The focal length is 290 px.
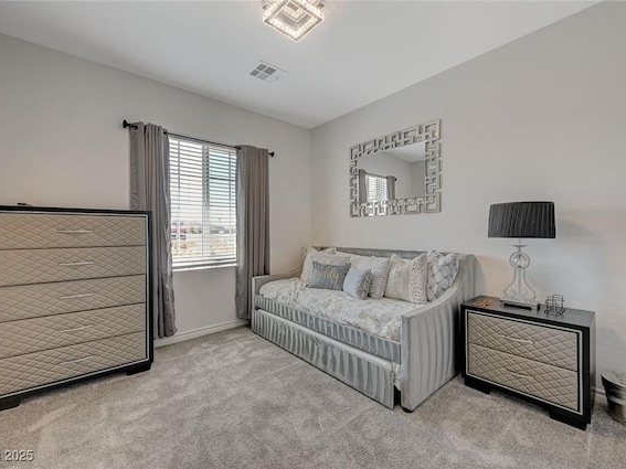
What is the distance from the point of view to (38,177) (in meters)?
2.45

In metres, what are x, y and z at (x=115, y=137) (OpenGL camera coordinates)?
(-1.86, 0.92, -2.80)

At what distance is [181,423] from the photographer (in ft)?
5.98

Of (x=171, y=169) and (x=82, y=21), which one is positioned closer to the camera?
(x=82, y=21)

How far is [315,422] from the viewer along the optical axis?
71.0 inches

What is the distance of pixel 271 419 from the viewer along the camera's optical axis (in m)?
1.84

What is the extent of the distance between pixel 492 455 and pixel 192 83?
12.6ft

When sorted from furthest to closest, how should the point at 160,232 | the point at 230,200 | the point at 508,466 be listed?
the point at 230,200 → the point at 160,232 → the point at 508,466

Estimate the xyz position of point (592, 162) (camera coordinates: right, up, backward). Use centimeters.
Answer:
(196, 50, -194)

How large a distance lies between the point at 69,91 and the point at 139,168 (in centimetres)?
79

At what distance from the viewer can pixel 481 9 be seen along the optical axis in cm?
195

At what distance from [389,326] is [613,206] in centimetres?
171

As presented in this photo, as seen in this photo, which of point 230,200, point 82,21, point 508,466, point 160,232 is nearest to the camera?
point 508,466

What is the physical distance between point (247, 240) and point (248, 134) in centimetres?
135

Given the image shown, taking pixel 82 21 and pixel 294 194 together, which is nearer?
pixel 82 21

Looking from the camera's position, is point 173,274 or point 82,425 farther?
point 173,274

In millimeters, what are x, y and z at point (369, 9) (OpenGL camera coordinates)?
(394, 1562, -1986)

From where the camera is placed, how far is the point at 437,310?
2.06 meters

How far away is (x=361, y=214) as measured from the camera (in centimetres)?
358

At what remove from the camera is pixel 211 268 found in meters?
3.42

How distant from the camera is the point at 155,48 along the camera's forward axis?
2476mm

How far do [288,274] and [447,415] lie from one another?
2346 millimetres

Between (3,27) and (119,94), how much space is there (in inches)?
30.4
